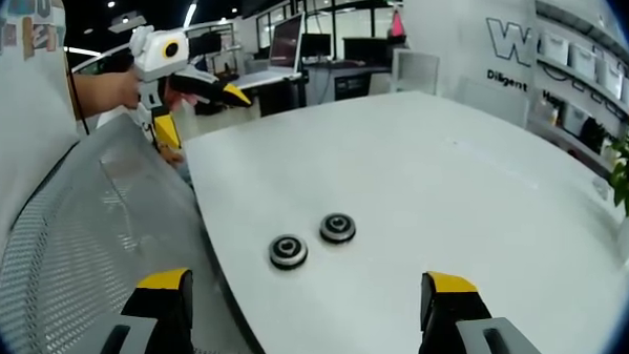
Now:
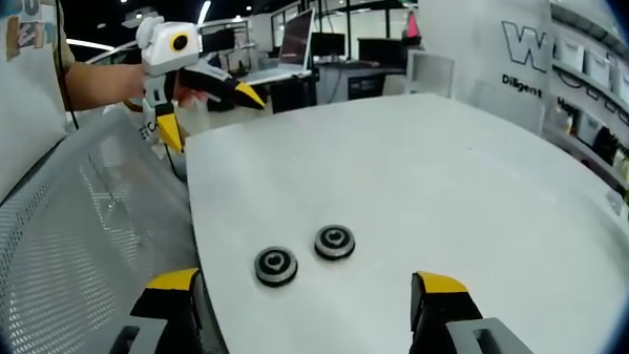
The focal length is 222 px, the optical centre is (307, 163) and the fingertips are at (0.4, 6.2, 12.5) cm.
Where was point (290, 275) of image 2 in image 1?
[301, 259]
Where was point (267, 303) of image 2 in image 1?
[283, 284]
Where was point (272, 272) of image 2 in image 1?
[285, 256]
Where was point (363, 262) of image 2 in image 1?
[366, 245]
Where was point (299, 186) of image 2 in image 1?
[300, 181]
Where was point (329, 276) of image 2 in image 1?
[335, 259]
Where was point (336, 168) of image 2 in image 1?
[333, 164]
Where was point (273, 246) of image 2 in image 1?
[284, 234]
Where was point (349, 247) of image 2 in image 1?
[350, 231]
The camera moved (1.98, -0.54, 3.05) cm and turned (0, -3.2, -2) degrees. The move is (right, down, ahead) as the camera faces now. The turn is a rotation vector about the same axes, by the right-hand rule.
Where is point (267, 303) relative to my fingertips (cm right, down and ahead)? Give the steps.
Match in image 1: (283, 284)
Lens distortion: too large to triangulate
Depth ~ 17.8 cm
Right of the camera ~ -3.8 cm
Down from the camera ~ 13.2 cm
Offset = (right, down, depth) - fingertips = (-3.8, 13.2, 17.8) - (0.4, 6.2, 12.5) = (-4.2, 7.0, 5.3) cm
Between the fingers? no
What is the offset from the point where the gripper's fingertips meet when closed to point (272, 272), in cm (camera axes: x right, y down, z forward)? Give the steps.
Match in image 1: (285, 256)
Lens distortion: too large to triangulate
Depth ~ 19.0 cm
Right of the camera ~ -3.3 cm
Down from the camera ~ 10.3 cm
Offset = (right, down, depth) - fingertips = (-3.3, 10.3, 19.0) - (0.4, 6.2, 12.5) = (-3.7, 4.1, 6.5) cm
Between the fingers? no
